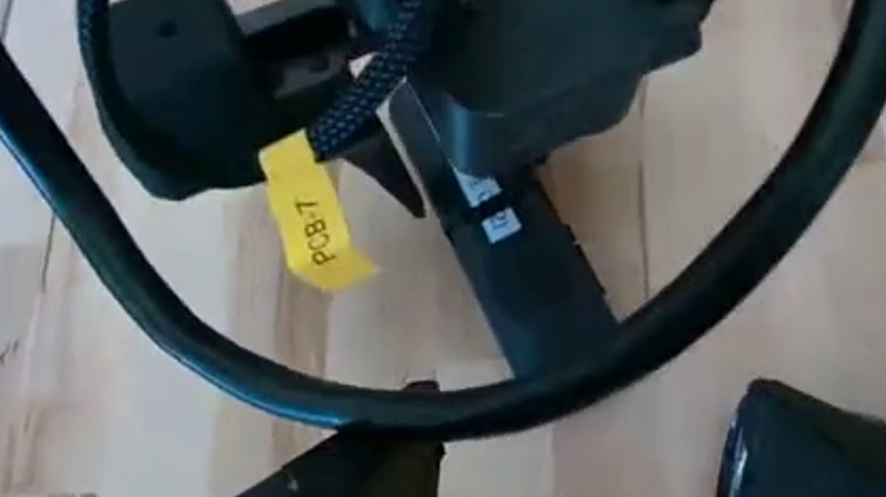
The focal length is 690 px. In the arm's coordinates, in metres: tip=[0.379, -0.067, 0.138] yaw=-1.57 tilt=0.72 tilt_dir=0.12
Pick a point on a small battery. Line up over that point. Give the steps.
Small battery: pixel (732, 483)
Spot straight below the gripper: (611, 487)
Gap right in the image ≈ 0.038 m
Gap up in the image ≈ -0.001 m
Image right, in the arm's axes = (cos(yaw), sin(yaw)) = (cos(-1.57), sin(-1.57)) = (0.001, -1.000)
Image up, in the arm's axes = (-sin(yaw), cos(yaw)) = (1.000, 0.001)
Move = gap right · image right + gap up · image up = 0.038 · (0.001, -1.000) + (-0.001) · (1.000, 0.001) = (-0.001, -0.038) m
Target = tip + move = (0.379, -0.067) + (-0.001, -0.038) = (0.378, -0.105) m
Distance to move = √((-0.001)² + (-0.038)²) = 0.038 m
Lined up before moving (within 0.02 m)? 0.038 ≥ 0.02, so no
